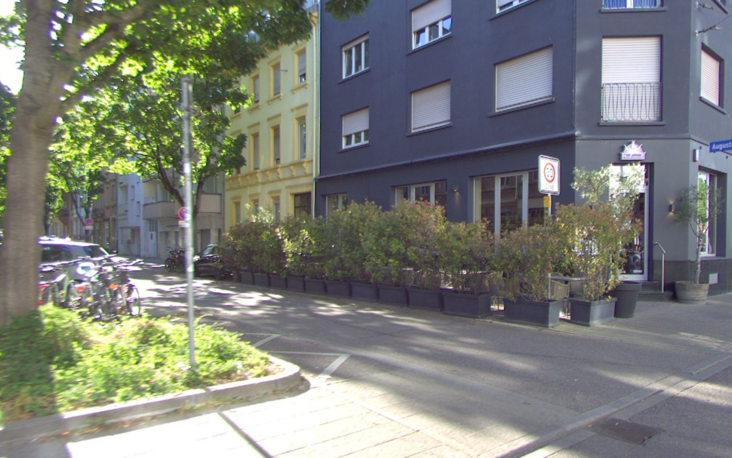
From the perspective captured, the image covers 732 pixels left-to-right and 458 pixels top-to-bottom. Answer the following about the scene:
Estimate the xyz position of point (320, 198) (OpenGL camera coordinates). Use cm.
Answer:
(-195, 126, -2166)

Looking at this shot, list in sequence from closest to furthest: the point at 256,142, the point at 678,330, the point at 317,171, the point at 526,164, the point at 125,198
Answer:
the point at 678,330
the point at 526,164
the point at 317,171
the point at 256,142
the point at 125,198

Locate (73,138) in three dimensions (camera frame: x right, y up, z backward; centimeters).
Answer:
(-1340, 400, -2369)

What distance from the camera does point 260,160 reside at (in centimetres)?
2642

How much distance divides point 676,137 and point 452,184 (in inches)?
241

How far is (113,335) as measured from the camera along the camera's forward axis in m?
6.02

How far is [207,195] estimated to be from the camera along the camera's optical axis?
29.8 m

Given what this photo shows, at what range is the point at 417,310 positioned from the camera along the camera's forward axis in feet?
34.7

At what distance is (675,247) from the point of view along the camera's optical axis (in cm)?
1203

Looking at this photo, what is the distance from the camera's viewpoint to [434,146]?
53.7ft

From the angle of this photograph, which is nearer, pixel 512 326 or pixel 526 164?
pixel 512 326

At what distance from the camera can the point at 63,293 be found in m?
9.00

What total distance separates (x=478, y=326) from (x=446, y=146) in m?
8.60

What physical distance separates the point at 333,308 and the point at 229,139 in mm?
14915

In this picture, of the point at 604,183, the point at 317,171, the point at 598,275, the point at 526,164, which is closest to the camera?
the point at 598,275

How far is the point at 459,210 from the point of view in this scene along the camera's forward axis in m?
15.4

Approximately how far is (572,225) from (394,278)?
4.10 metres

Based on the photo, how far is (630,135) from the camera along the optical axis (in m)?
12.1

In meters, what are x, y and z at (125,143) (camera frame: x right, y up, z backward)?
(-11.79, 4.00, -25.27)

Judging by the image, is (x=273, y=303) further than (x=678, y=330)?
Yes

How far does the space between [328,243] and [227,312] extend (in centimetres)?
401

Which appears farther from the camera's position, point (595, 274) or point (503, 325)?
point (595, 274)

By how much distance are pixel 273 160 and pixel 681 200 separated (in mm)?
18565
